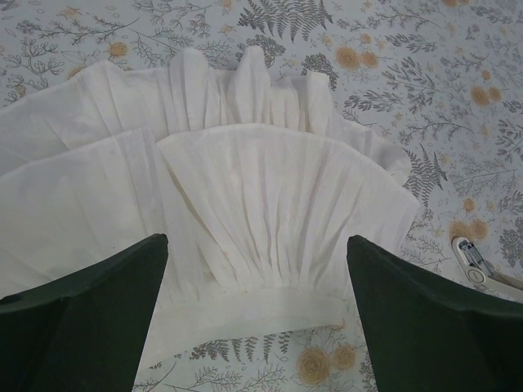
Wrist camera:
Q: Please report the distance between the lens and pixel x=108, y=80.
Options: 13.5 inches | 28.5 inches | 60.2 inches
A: 13.5 inches
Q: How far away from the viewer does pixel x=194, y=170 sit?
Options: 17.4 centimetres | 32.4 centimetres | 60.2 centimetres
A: 32.4 centimetres
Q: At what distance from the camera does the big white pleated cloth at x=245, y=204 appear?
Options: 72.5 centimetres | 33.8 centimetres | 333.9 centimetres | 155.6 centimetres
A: 33.8 centimetres
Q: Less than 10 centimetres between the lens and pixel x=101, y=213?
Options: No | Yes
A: No
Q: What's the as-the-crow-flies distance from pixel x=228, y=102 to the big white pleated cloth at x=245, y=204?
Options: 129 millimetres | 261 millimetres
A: 129 millimetres
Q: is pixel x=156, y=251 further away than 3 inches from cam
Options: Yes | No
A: Yes
